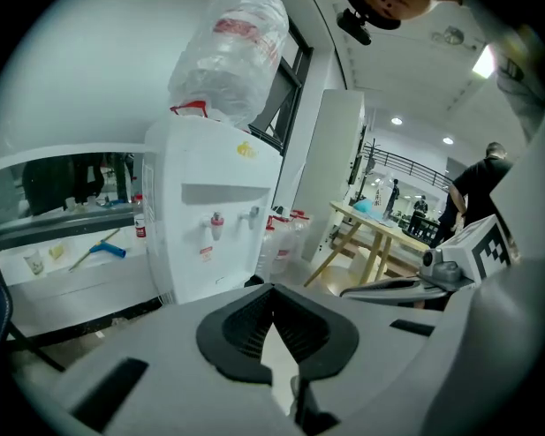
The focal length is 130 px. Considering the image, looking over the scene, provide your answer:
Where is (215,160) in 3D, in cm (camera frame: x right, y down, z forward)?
(-9.3, -9.4, 19.7)

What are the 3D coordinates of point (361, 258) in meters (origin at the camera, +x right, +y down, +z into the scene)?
(0.716, 0.323, 0.932)

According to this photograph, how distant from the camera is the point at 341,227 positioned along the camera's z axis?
7.430 ft

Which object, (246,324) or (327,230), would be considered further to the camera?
(327,230)

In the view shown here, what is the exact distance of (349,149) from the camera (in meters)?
1.043

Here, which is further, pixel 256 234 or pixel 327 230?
pixel 327 230

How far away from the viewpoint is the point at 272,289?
96mm

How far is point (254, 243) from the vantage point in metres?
0.432

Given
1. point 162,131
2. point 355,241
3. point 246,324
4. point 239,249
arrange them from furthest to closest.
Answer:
point 355,241 → point 239,249 → point 162,131 → point 246,324

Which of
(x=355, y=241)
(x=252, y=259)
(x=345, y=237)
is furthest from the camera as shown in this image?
(x=355, y=241)

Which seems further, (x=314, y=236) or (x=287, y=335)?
(x=314, y=236)

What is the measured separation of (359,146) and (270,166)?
72.25 inches

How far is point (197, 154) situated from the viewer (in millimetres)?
170

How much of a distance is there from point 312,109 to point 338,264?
179.7cm

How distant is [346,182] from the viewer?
1.411 metres

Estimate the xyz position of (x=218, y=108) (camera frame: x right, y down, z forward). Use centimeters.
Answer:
(-11.2, -23.2, 22.1)

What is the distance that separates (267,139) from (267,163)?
3.359ft

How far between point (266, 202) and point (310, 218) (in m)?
0.961

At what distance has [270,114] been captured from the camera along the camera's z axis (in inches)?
48.31

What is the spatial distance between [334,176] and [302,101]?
36.68 inches

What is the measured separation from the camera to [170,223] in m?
0.176

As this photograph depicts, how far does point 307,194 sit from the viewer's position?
4.355ft

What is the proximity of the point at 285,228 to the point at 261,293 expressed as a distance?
0.932 metres
